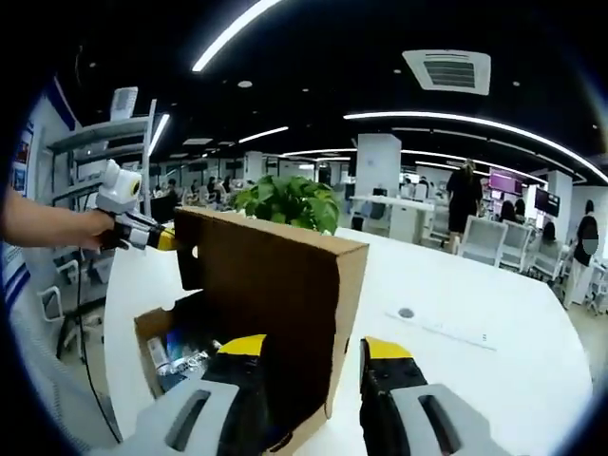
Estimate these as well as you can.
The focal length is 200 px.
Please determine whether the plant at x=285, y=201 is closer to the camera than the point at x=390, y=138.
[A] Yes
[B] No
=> [A]
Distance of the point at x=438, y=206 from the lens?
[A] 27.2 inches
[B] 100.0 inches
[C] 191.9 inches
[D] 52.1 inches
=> [B]
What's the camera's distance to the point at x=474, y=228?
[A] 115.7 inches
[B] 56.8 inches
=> [B]
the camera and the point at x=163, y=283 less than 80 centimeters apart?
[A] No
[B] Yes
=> [B]
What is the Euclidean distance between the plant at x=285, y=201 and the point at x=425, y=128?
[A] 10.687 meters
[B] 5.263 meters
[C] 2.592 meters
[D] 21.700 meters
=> [B]
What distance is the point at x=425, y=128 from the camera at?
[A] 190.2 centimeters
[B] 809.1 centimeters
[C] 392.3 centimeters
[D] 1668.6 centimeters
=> [C]
